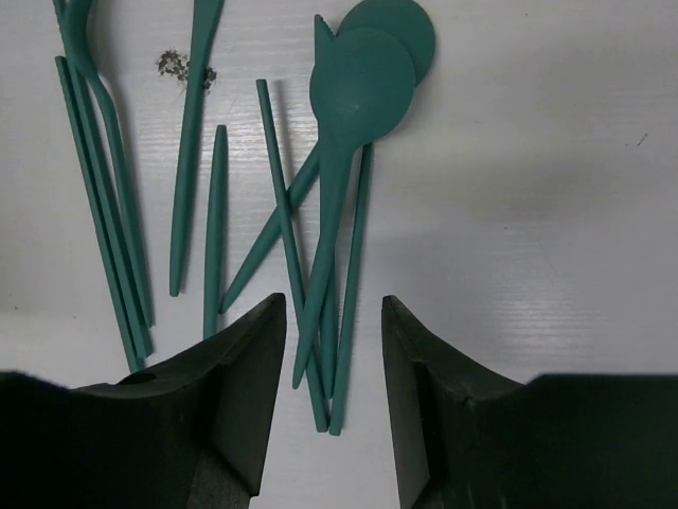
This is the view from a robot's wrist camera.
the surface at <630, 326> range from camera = 20 centimetres
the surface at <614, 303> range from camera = 20 centimetres
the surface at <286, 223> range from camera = 20 centimetres
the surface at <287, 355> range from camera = 23 centimetres
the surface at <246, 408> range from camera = 9 centimetres
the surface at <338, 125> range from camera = 17 centimetres
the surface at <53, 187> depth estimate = 22 centimetres
